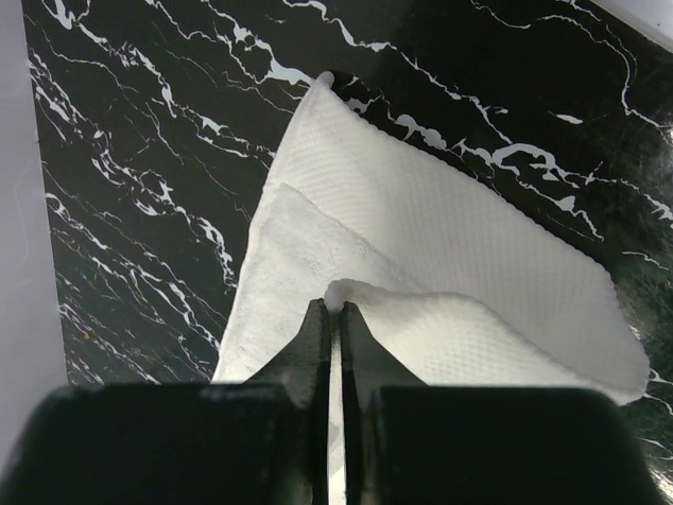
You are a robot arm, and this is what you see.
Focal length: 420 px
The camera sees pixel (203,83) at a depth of 26.5 centimeters.
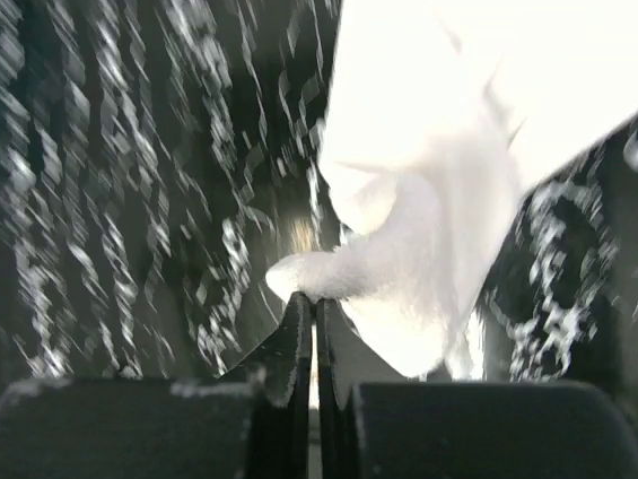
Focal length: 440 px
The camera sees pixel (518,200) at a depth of 38.5 centimeters.
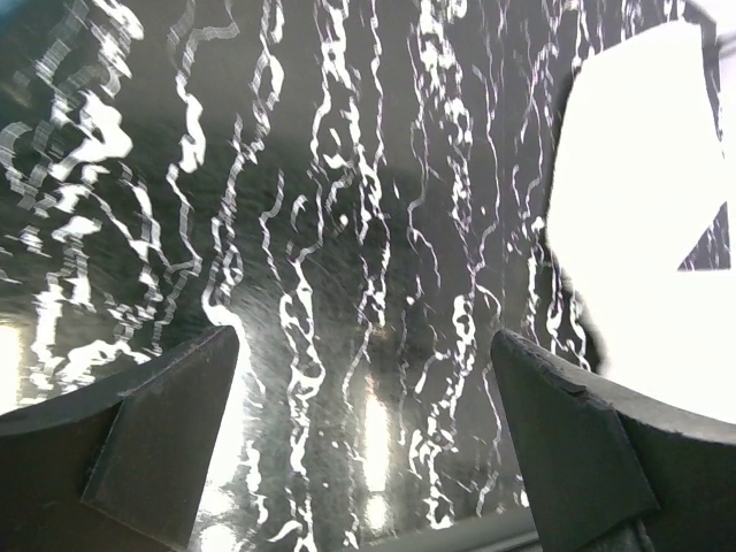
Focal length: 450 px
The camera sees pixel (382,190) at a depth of 38.2 centimeters.
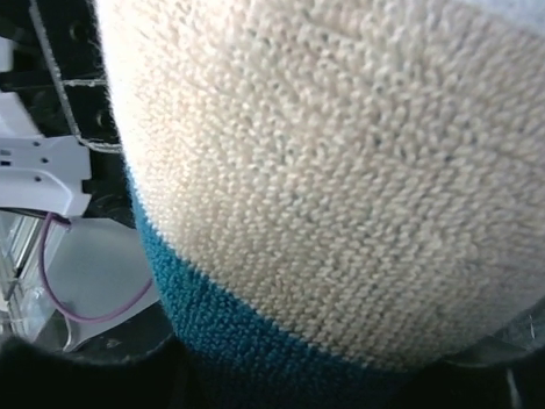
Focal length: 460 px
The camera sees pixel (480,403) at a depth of 4.9 centimeters.
